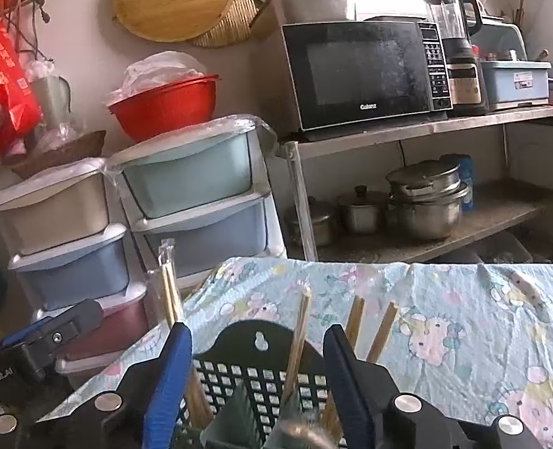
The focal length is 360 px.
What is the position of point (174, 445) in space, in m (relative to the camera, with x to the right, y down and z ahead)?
(-0.084, 0.184, 0.250)

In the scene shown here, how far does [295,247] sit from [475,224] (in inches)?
23.11

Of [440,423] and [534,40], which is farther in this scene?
[534,40]

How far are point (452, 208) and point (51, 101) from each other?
3.937 feet

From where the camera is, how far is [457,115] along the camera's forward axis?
92.1 cm

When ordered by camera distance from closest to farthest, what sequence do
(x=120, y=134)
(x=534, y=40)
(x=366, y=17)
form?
(x=366, y=17)
(x=120, y=134)
(x=534, y=40)

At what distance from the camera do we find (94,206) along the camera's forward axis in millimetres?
761

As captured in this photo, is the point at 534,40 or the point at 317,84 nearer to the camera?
the point at 317,84

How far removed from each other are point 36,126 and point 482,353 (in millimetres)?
1158

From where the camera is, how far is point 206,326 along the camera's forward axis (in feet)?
1.82

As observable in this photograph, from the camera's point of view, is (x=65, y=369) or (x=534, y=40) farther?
(x=534, y=40)

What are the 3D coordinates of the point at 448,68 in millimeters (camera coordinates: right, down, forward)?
(494, -450, 883)

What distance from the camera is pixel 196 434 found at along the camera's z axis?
227 mm

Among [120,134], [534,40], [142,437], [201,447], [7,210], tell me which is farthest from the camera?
[534,40]

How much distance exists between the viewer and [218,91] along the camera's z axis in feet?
3.45

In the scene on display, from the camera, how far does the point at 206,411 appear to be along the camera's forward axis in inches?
11.14

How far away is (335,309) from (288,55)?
0.55m

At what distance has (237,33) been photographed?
1.00 meters

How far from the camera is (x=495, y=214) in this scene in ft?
3.54

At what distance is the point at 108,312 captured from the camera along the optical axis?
2.594ft

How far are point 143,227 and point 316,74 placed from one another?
525 mm

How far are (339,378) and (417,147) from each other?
133.1 cm

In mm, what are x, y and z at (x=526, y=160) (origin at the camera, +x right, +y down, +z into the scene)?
(1101, -297, 1290)
